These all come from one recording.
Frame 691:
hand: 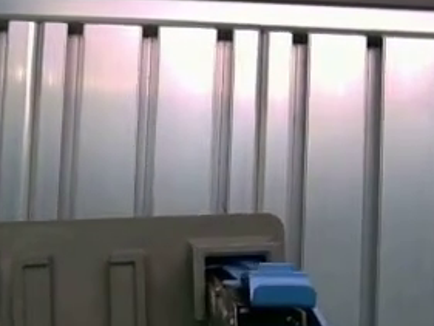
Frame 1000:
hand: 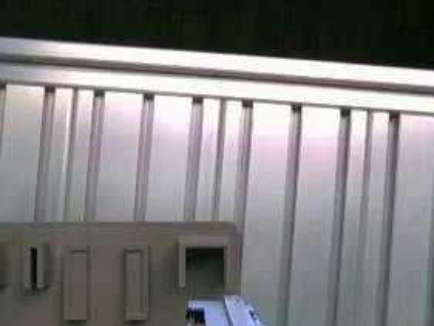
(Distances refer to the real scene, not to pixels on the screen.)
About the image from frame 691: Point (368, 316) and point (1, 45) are 239 mm apart.
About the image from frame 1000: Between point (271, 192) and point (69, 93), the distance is 179 mm.
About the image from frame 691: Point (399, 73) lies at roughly 330 mm from the camera.
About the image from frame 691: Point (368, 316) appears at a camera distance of 316 mm.
